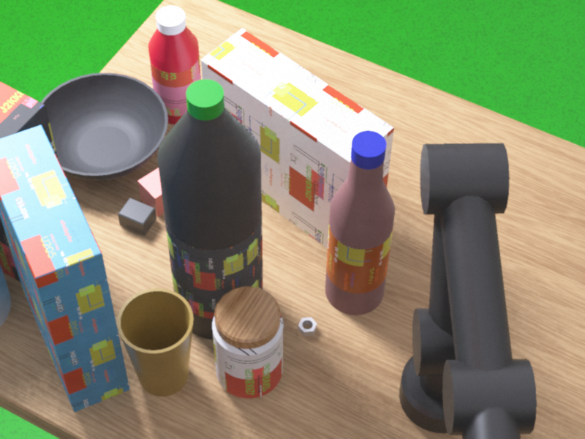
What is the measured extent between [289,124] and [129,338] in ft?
0.82

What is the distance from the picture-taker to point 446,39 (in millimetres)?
2573

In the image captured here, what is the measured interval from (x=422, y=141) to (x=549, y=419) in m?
0.35

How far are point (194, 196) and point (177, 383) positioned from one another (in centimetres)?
22.0

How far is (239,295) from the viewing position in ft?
3.55

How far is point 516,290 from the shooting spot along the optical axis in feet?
3.99

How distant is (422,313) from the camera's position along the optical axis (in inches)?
41.13

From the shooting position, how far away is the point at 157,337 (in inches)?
45.07

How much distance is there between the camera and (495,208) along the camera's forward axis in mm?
975

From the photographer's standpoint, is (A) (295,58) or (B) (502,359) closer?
(B) (502,359)

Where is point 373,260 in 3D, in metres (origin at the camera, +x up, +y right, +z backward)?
(-0.039, 0.076, -1.124)

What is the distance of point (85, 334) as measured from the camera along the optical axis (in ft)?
3.41

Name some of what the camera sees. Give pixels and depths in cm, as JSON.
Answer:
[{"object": "box", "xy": [60, 269], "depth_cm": 95.1}, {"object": "jar", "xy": [248, 342], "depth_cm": 105.6}]

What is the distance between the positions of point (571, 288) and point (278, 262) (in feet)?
0.98

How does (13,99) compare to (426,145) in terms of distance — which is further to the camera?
(13,99)

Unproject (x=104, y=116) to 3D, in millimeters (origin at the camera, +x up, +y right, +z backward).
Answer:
(115, -210, -1341)

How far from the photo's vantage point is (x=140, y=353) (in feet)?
3.48

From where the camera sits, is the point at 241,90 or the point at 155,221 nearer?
the point at 241,90
